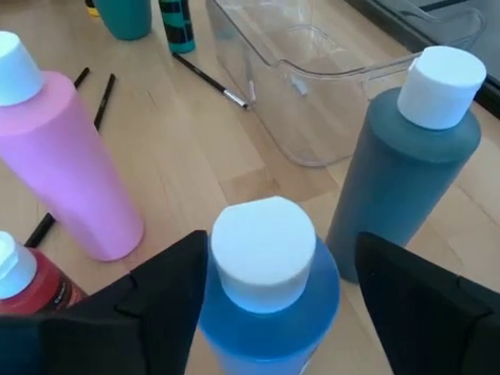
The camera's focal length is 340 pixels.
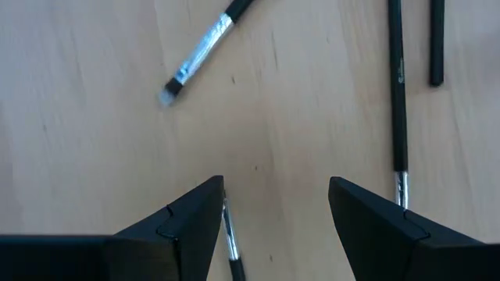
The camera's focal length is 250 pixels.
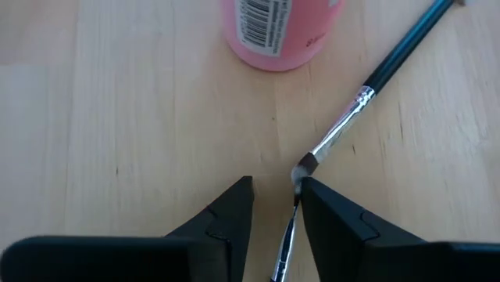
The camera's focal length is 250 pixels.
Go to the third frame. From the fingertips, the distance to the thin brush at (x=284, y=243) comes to 2.3 cm.
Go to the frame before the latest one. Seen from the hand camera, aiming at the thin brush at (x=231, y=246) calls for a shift down.
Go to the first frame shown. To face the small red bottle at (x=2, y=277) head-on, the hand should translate 12.5 cm left and 3.7 cm down.
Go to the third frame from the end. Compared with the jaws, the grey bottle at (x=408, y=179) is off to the right.
